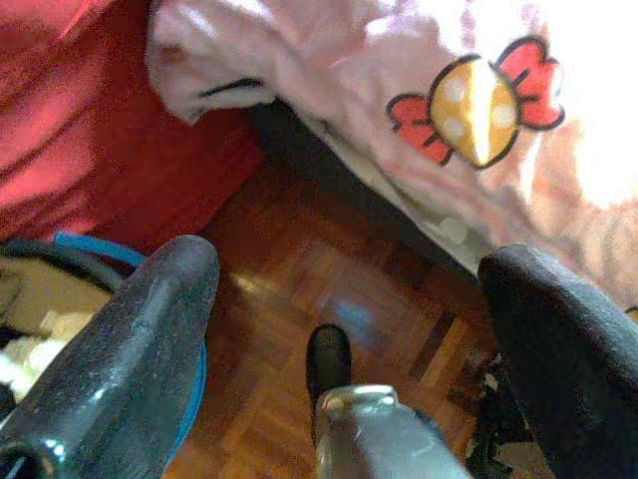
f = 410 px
1. How far off is the blue-rimmed container at (x=91, y=250) from whoever took this picture?
(A) 40.7 cm
(B) 14.0 cm
(C) 23.9 cm
(D) 69.4 cm
(A)
2. Tell me the distance between the blue-rimmed container at (x=91, y=250) and the wooden floor at (x=329, y=289).
(A) 37.9 cm
(B) 23.9 cm
(C) 60.0 cm
(D) 95.2 cm
(A)
3. Please report the distance between the lens and the wooden floor at (x=329, y=289).
(A) 36.1 cm
(B) 19.1 cm
(C) 68.2 cm
(C)
4. What's the range from the camera to the spot at pixel (x=434, y=222)?
(A) 43.5 cm
(B) 20.2 cm
(A)
5. farther from camera: the spot at pixel (x=208, y=61) or the spot at pixel (x=348, y=165)?
(A) the spot at pixel (x=208, y=61)
(B) the spot at pixel (x=348, y=165)
(B)
6. Give the 3D distance separating the spot at pixel (x=434, y=222) and the spot at pixel (x=303, y=252).
(A) 8.6 cm
(B) 4.6 cm
(C) 29.9 cm
(D) 16.1 cm
(C)
